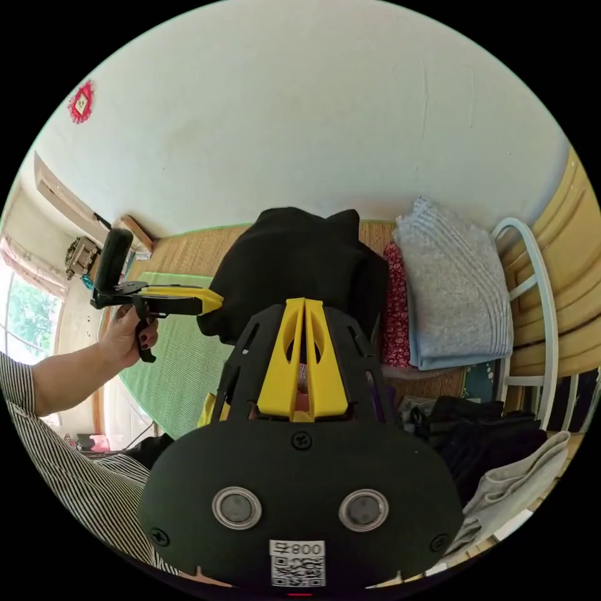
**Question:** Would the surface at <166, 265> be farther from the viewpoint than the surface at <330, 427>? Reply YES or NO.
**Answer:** YES

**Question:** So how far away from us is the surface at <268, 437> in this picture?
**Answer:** 1.8 inches

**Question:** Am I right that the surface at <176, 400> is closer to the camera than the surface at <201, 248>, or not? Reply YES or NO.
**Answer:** YES

